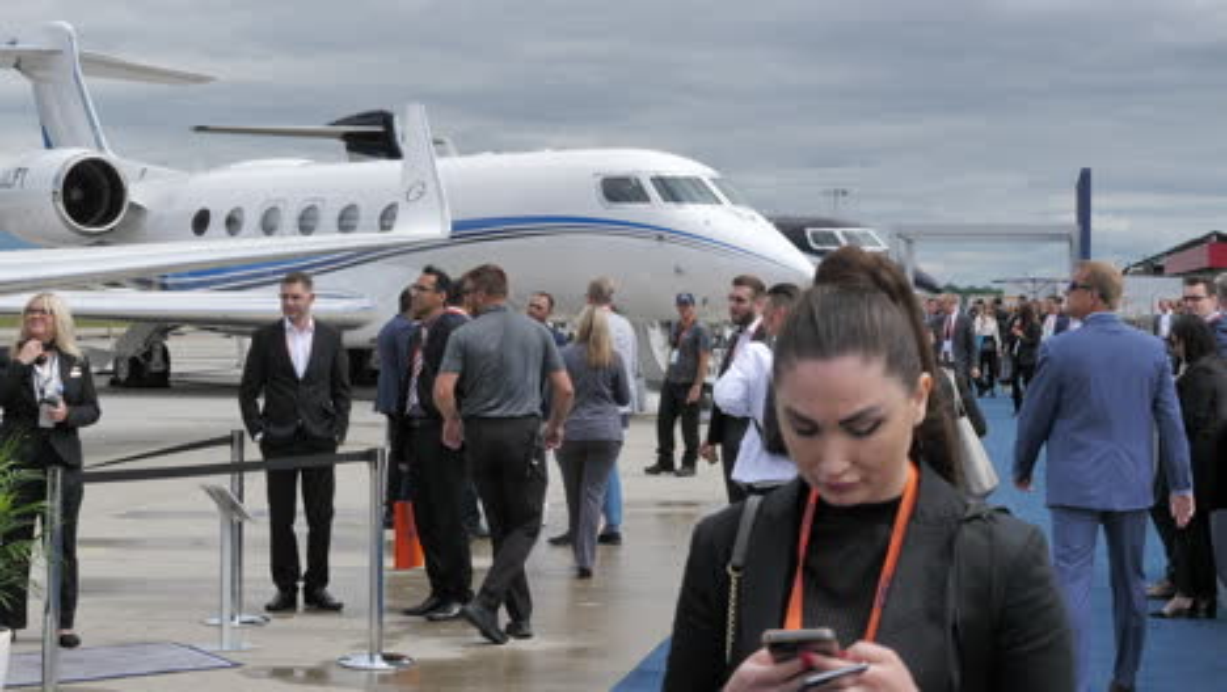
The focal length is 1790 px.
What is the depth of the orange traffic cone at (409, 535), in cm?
1014.8
